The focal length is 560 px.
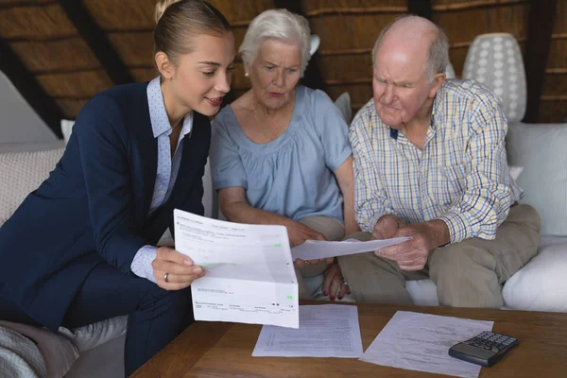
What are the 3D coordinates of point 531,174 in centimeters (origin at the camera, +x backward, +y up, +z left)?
(-224, 6, -99)

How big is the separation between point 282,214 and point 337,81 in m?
2.24

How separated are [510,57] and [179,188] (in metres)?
1.91

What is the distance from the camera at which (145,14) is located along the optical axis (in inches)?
154

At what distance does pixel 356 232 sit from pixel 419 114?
0.47m

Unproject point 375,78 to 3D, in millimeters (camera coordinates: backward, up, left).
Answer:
(-1838, 359, -300)

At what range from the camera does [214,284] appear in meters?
1.24

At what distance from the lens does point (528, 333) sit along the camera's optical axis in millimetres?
1242

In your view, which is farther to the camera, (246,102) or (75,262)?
(246,102)

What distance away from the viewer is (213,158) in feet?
7.09

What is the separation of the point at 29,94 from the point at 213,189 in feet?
10.3

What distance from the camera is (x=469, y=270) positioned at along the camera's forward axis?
163 centimetres

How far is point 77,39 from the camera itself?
4305 mm

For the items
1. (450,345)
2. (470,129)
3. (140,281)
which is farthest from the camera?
(470,129)

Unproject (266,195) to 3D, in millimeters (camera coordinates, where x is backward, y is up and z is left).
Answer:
(-2184, -24, 68)

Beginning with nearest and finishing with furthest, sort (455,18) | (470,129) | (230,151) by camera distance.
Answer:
(470,129) → (230,151) → (455,18)

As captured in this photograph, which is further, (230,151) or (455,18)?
(455,18)

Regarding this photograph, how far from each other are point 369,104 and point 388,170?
10.2 inches

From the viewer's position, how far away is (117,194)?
139 cm

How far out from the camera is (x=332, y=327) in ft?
4.44

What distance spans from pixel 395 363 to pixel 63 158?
1.02m

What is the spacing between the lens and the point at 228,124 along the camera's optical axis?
218 centimetres

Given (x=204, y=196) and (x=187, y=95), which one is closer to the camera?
(x=187, y=95)
